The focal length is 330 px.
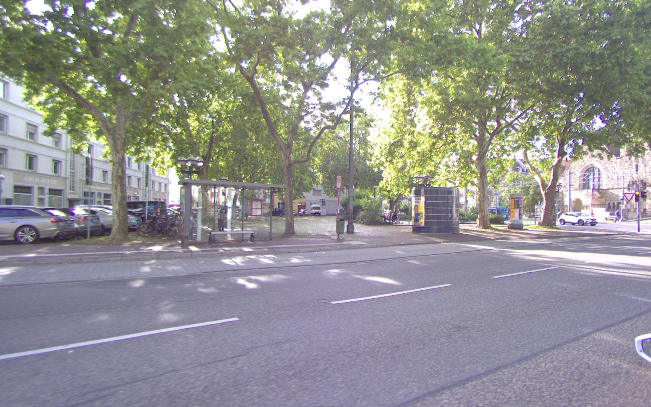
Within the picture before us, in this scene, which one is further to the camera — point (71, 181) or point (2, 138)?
point (71, 181)

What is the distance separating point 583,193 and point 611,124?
64.9m

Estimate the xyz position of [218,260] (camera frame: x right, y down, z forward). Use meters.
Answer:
(-3.21, 1.56, 9.82)

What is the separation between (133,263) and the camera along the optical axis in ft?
30.2

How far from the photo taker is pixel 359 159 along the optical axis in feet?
226

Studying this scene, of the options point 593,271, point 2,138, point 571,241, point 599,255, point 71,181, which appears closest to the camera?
point 593,271

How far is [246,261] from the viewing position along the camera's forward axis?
9860mm

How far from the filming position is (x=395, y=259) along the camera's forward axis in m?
10.7

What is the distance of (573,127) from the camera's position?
30.6 m

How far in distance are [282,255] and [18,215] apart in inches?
403

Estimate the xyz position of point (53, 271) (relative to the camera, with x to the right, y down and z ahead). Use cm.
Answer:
(-646, 148, 786)

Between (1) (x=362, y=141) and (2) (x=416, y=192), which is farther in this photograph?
(1) (x=362, y=141)

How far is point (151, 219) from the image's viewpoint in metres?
16.6

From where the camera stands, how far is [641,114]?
22882mm

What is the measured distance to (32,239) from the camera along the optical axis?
1264 cm

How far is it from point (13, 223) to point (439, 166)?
30.5 m

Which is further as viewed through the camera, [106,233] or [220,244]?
[106,233]

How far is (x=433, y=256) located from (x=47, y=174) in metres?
43.1

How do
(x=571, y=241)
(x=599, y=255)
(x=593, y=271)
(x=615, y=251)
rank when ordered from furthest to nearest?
(x=571, y=241) > (x=615, y=251) > (x=599, y=255) > (x=593, y=271)

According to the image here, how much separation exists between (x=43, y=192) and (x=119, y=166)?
30.6 metres

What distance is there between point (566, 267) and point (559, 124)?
2445 centimetres

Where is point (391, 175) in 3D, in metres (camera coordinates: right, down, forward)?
(5.17, -2.43, 27.39)

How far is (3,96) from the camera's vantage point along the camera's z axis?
1224 inches
